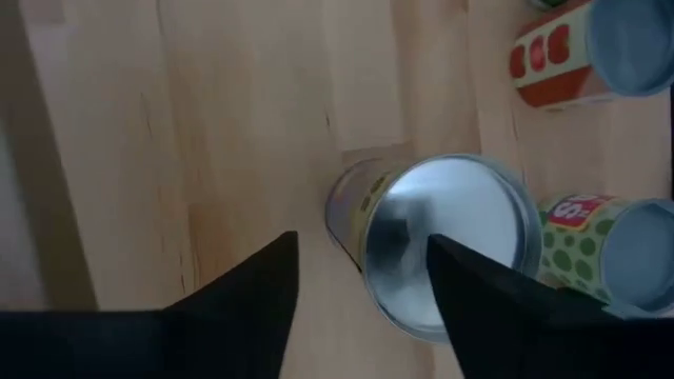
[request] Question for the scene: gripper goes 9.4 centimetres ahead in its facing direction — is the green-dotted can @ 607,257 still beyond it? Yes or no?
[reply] No.
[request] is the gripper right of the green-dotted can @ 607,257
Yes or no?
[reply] No.
